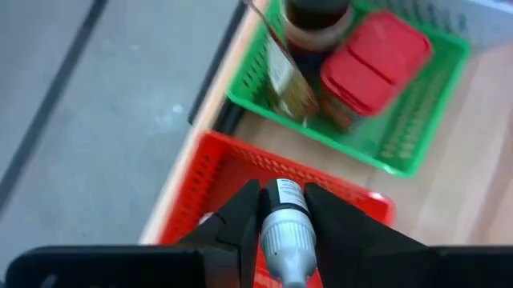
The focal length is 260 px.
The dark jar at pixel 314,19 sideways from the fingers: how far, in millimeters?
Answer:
23 mm right
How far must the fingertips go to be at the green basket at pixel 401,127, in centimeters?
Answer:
around 16.4 cm
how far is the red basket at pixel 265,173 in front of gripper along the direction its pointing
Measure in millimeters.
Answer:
around 126 mm
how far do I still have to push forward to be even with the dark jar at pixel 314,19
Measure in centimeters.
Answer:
around 7.6 cm
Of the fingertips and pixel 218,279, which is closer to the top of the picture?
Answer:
the fingertips
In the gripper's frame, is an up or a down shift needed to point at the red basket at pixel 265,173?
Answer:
down
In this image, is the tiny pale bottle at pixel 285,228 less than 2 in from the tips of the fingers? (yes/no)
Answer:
yes
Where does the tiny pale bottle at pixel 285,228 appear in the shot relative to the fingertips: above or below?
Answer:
below
